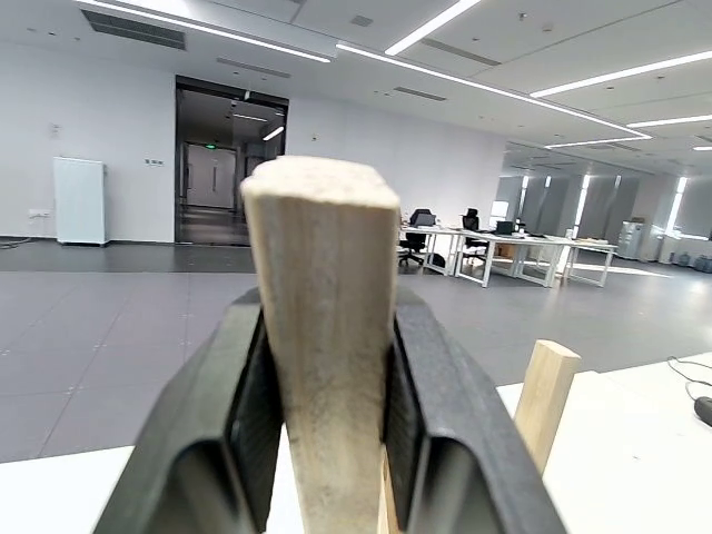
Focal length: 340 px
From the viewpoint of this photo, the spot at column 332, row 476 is 3.3 inches away.
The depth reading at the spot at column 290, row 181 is 2.3 inches.
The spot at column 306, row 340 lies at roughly 2.6 inches from the camera.
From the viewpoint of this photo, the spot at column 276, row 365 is 2.7 inches away.
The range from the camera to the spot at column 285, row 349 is 2.6 inches.
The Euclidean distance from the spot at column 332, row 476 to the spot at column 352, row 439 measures 0.6 inches.
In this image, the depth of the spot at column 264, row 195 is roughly 2.2 inches.
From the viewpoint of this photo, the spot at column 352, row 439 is 3.0 inches away.
